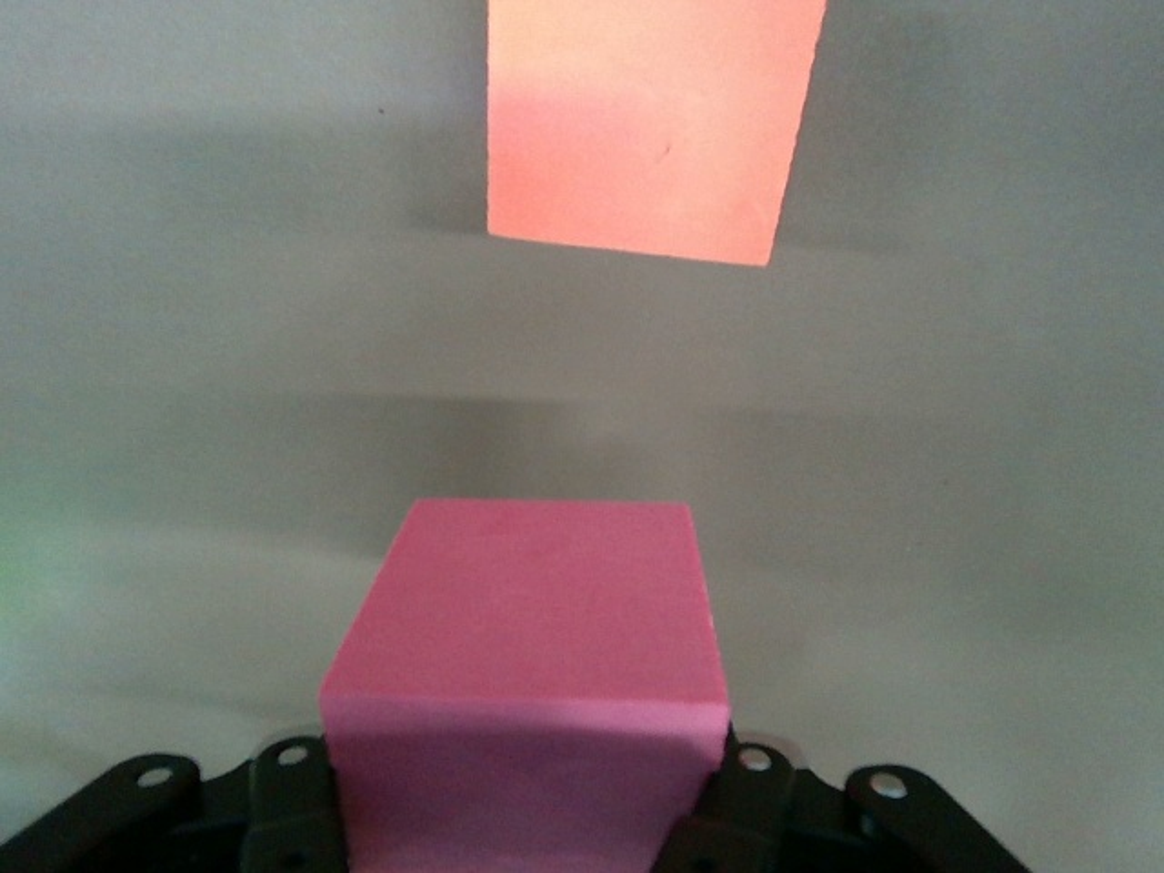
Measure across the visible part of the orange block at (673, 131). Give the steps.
Real span: about 5.9 cm
Edge pixels: (487, 128), (796, 133)
Apparent span = sqrt((796 - 487)^2 + (133 - 128)^2) = 309 px
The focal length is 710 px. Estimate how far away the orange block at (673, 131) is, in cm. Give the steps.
Depth = focal length * real span / apparent span = 710 * 5.9 / 309 = 13.6 cm
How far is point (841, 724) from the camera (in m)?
0.317
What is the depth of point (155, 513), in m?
0.282
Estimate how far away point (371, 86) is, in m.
0.192
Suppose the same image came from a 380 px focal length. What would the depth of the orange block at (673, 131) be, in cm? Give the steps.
Depth = focal length * real span / apparent span = 380 * 5.9 / 309 = 7.3 cm
